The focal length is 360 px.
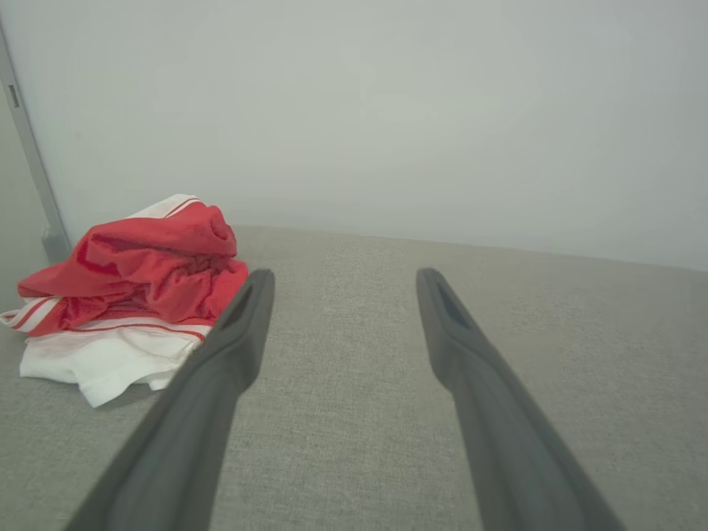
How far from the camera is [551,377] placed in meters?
0.273

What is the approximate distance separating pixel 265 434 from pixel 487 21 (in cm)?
58.8

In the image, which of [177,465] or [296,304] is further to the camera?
[296,304]

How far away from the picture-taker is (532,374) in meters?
0.276

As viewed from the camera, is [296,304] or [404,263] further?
[404,263]

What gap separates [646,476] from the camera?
21.1 cm

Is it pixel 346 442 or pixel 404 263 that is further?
pixel 404 263

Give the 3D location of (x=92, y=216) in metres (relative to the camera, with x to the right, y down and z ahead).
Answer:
(-0.551, -0.104, 0.750)

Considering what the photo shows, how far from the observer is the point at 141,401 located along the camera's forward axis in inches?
9.78

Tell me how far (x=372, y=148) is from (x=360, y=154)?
0.023 meters

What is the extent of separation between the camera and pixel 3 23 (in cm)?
57.3

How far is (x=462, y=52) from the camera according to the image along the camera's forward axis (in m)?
0.522

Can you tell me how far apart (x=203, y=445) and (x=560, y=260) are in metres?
0.482

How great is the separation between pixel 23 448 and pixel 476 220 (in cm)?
63.3

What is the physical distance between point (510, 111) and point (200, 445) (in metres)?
0.622

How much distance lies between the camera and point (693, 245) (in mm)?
615

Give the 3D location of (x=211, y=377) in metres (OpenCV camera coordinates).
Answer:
(-0.028, 0.022, 0.071)

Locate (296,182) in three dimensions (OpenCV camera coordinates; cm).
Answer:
(-10.4, -15.1, 65.4)

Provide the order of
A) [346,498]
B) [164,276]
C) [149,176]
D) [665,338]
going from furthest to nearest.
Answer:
[149,176], [665,338], [164,276], [346,498]

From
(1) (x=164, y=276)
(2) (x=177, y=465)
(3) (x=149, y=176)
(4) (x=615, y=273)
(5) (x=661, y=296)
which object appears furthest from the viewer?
(3) (x=149, y=176)

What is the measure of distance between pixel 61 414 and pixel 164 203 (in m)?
0.190

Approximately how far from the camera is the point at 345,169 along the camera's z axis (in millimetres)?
629

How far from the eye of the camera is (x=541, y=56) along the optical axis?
0.511 metres
